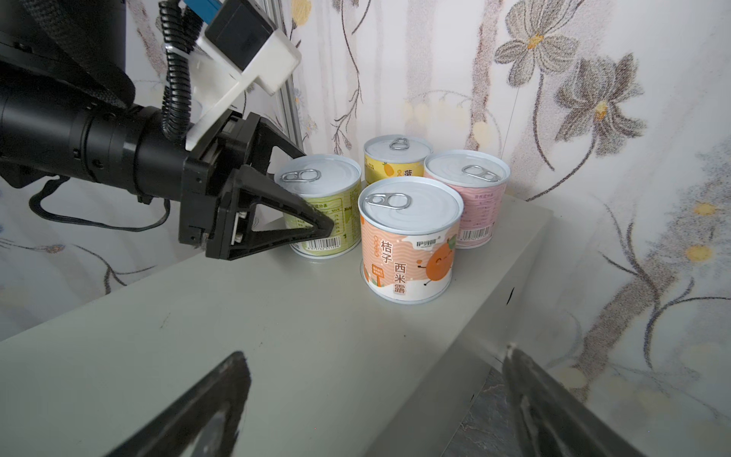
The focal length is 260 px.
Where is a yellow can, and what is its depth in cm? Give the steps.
Pixel: (397, 154)
Endpoints: (364, 161), (432, 151)
Span in the image = sqrt((432 - 364)**2 + (161 - 151)**2) = 69 px
True span ~ 7.1 cm
Depth = focal length * true span / span in the image = 260 * 7.1 / 69 = 26.8 cm
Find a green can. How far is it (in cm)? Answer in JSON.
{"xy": [321, 176], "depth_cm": 22.3}
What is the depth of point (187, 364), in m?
0.158
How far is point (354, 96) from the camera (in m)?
0.580
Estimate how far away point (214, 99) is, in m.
0.164
